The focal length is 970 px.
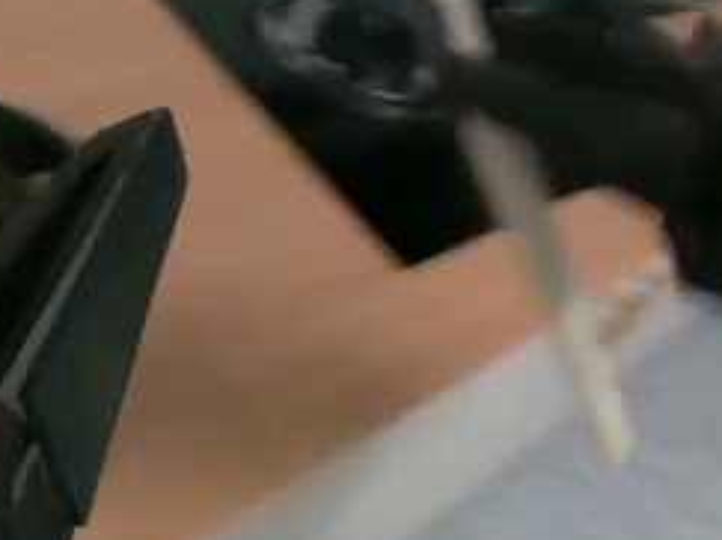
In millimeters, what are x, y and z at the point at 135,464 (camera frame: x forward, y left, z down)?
(558, 121, 105)

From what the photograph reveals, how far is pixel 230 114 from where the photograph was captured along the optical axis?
2.621 ft

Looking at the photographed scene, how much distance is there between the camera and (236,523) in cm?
57.2

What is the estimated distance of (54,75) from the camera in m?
0.739

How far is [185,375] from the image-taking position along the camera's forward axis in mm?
616

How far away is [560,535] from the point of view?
1772mm

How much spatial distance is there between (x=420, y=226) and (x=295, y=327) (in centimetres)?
18.2

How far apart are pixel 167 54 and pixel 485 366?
36.6 centimetres

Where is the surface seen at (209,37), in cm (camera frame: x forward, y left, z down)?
(85.7, 13.2, -20.7)

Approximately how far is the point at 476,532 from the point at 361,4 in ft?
3.318

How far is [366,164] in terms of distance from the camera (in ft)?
2.739

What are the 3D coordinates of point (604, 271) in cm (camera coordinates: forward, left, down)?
(88.1, -22.7, 0.1)

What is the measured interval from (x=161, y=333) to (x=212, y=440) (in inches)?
3.04

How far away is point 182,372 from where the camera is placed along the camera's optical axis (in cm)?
61.6

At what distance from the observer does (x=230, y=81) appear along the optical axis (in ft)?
2.718

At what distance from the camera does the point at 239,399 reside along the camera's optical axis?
2.039 feet
